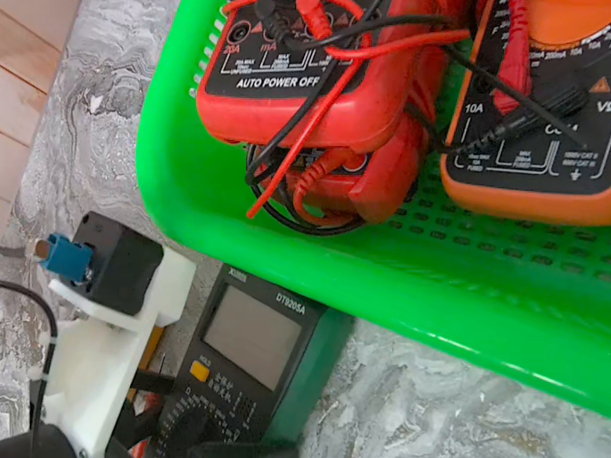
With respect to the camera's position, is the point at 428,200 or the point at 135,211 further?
the point at 135,211

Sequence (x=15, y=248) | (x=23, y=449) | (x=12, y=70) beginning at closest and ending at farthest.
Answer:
(x=23, y=449) < (x=15, y=248) < (x=12, y=70)

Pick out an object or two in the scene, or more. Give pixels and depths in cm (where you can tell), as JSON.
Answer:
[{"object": "orange multimeter", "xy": [537, 161], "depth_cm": 21.2}, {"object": "red multimeter", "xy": [447, 0]}, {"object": "basket", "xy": [578, 356], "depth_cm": 13.5}]

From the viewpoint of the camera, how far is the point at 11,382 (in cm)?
44.6

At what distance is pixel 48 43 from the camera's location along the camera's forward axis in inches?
24.84

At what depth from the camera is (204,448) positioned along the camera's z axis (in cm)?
21.1

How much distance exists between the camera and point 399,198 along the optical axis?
0.249 m

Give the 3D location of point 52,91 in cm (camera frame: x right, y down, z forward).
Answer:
(-28.3, -14.1, 56.6)

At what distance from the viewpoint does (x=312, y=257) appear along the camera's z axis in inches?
7.42

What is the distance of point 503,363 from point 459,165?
10.7 cm

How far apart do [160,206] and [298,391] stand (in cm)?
11.0

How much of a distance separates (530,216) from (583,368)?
0.091m

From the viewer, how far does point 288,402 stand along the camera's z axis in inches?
10.18

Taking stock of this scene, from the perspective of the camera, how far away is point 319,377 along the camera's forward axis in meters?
0.270

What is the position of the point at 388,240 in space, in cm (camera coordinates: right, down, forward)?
(4.0, 0.7, 27.6)

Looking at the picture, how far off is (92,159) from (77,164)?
2.5cm

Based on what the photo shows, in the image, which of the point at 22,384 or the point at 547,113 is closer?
the point at 547,113

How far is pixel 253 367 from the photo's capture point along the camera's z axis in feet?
0.884
